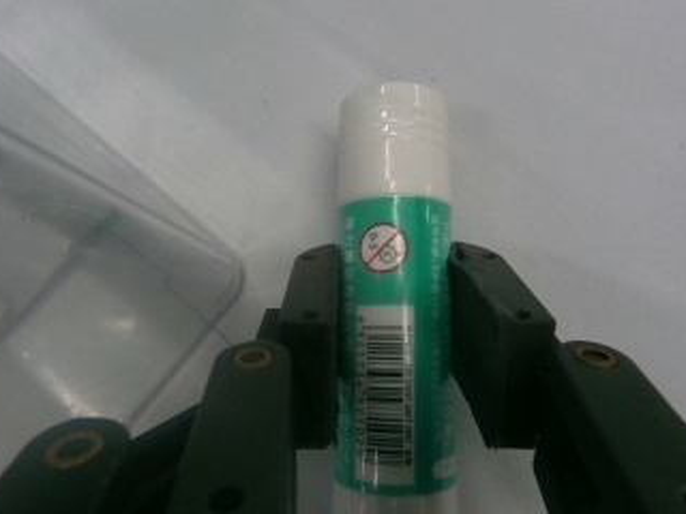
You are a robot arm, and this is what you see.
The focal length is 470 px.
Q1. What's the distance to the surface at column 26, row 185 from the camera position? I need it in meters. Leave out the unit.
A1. 0.132

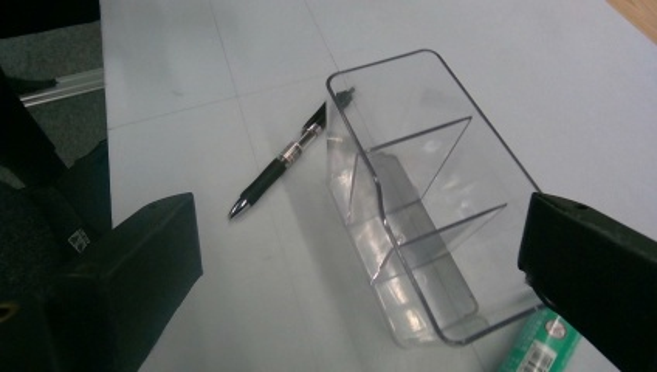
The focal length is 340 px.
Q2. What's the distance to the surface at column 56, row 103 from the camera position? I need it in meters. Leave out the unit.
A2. 1.083

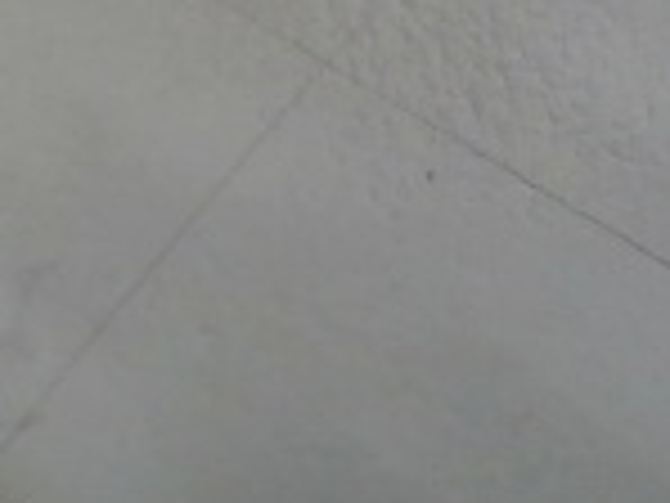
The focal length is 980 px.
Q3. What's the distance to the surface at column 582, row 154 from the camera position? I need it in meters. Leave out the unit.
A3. 0.197

